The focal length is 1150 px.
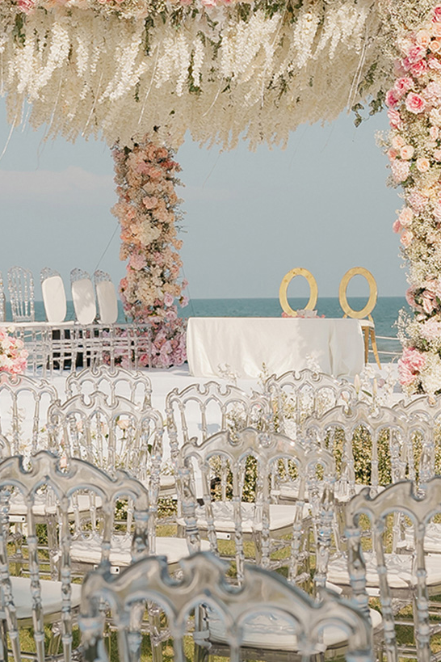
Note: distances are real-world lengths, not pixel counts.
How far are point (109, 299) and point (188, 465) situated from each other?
10.4 metres

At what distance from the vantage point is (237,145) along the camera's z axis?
1093 cm

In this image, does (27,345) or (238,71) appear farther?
(27,345)

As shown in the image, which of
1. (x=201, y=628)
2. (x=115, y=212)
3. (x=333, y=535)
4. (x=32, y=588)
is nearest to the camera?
(x=32, y=588)

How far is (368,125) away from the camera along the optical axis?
9596 mm

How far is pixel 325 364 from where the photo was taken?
10.1 metres

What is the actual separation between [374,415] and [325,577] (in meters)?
0.74

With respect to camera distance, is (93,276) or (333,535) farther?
(93,276)

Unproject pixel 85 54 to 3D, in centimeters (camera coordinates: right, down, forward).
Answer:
(-105, -215, 891)

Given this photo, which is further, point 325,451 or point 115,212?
point 115,212

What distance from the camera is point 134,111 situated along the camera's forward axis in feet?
35.1

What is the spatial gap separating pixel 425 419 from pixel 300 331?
6.45 metres

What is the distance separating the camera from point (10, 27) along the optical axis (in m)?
8.91

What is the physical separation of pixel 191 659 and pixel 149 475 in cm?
102

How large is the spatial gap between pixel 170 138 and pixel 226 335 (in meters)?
2.76

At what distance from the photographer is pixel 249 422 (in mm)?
4510

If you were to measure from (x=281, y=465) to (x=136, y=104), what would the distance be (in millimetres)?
5693

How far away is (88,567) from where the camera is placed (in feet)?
12.8

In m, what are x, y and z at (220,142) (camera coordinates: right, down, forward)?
(0.00, -1.79, 10.90)

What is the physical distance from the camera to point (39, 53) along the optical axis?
8.97 m

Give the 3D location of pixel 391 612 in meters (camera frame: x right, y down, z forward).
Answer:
(0.34, 0.56, 2.28)

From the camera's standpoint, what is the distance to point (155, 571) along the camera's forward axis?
1.63 m

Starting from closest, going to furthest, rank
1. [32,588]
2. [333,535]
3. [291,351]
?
[32,588] → [333,535] → [291,351]
